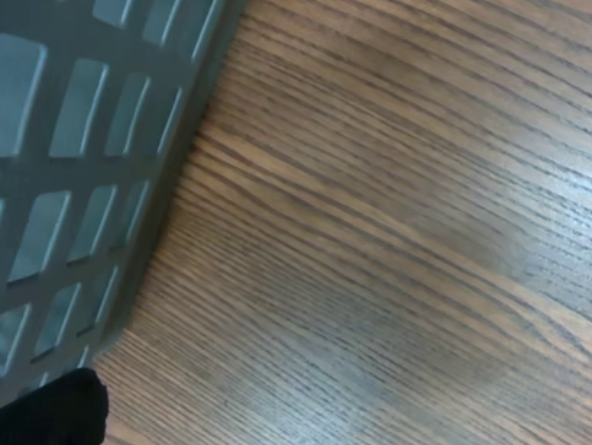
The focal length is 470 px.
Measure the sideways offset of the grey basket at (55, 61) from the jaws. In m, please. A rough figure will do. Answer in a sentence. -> The off-center distance of the grey basket from the gripper centerline is 0.08 m left.
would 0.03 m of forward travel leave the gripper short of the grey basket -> Yes
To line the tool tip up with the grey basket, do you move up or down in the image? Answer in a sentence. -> To be aimed dead at the grey basket, I should move in my camera view up.
